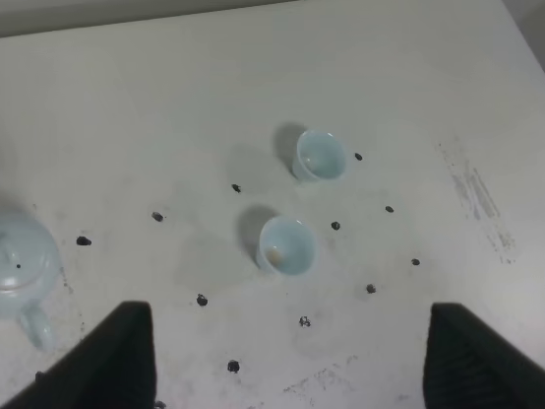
find the forward offset of the teapot from the fingertips along the tool axis
I need it in m. Return JSON. -> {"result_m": 0.244}
Is the handle seen at (32, 319) found on the right side of the jaws from the camera's view? Return JSON. -> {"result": false}
Where does the teapot sit, left or right, with respect to the gripper? Return JSON. -> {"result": "left"}
